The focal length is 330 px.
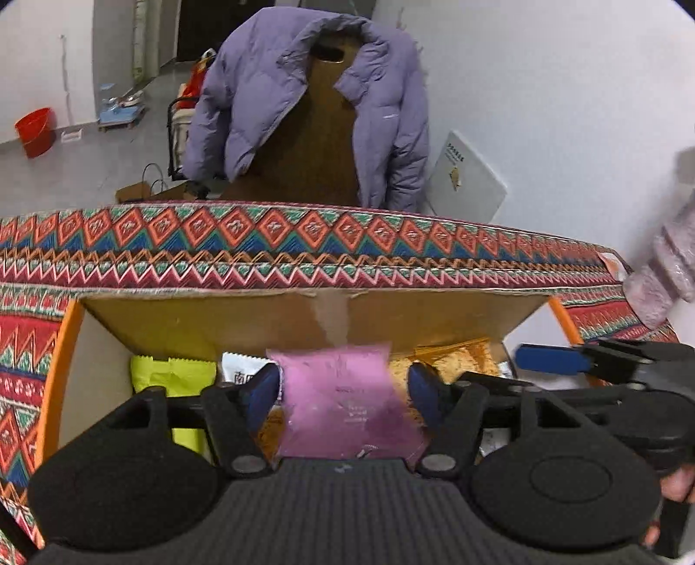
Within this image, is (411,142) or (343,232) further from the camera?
(411,142)

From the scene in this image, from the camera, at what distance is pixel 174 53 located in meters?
2.872

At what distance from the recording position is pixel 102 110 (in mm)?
1591

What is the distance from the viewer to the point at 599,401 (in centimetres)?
9.9

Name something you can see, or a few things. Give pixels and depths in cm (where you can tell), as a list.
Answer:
- white packet (239, 370): 17.8 cm
- blurred pink snack packet (348, 404)
- red patterned tablecloth (304, 247): 28.6 cm
- pinkish vase (669, 277)
- open cardboard box (217, 312): 16.2 cm
- yellow-green packet (174, 378): 16.9 cm

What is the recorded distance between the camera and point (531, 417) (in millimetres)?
72

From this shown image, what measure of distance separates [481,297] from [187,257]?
229mm

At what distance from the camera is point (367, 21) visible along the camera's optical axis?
603 millimetres

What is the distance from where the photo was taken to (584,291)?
36.5cm

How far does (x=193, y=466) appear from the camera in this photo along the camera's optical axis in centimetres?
5.3

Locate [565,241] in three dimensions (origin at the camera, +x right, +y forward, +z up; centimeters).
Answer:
(36.3, 44.1, 7.9)

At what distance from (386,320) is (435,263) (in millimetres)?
142

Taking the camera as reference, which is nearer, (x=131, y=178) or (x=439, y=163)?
(x=439, y=163)

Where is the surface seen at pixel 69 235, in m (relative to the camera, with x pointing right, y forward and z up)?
(-0.262, 0.222, 0.051)

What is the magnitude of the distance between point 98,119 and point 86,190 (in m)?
0.837

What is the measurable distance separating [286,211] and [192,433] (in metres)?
0.221

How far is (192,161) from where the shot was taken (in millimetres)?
892

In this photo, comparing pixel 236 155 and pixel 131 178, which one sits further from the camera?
pixel 131 178
